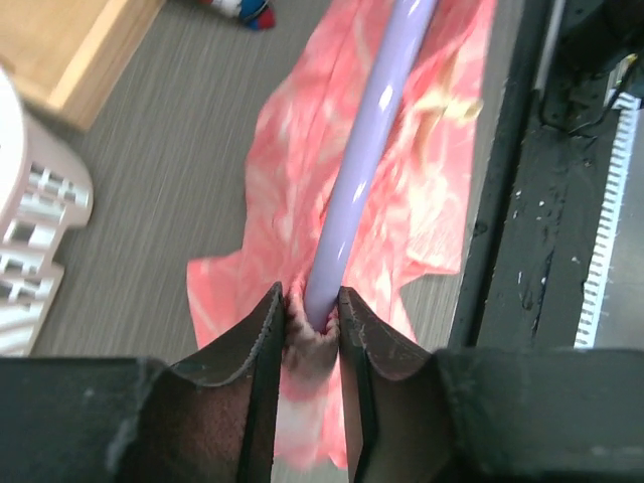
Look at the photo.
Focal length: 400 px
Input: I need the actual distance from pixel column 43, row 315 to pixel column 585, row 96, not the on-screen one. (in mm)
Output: 616 mm
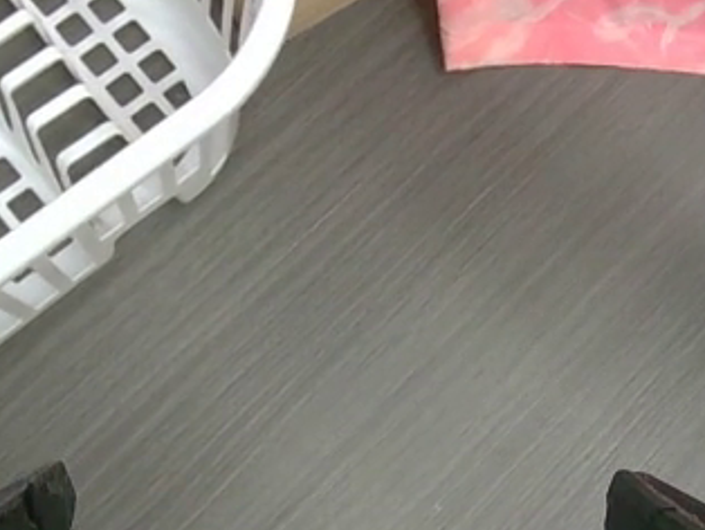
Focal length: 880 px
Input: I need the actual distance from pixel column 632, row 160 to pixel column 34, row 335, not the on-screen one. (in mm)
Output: 351 mm
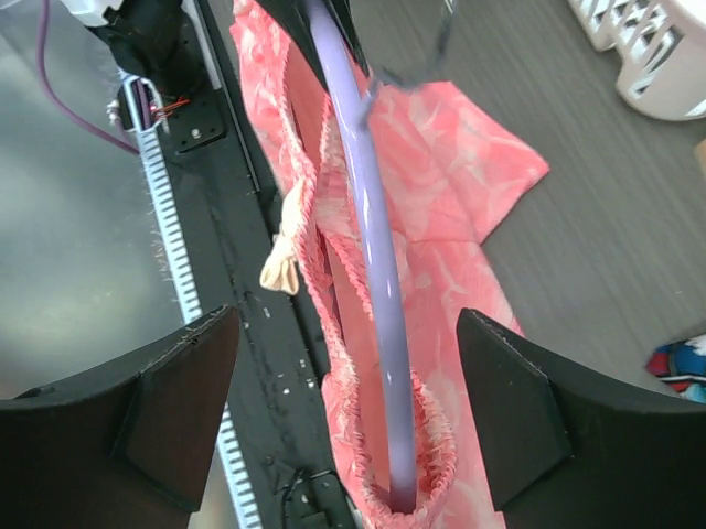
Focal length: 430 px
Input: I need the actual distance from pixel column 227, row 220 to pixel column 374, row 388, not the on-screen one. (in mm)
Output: 379 mm
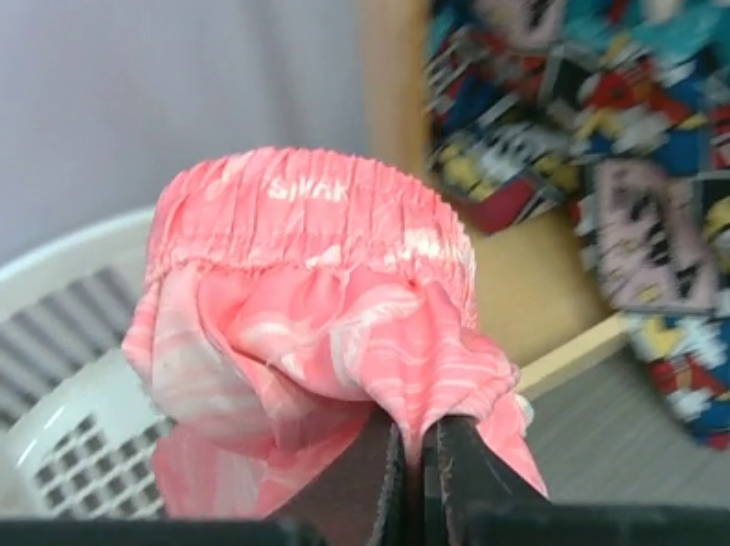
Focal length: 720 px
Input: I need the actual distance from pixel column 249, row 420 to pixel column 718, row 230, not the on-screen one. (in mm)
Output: 501 mm
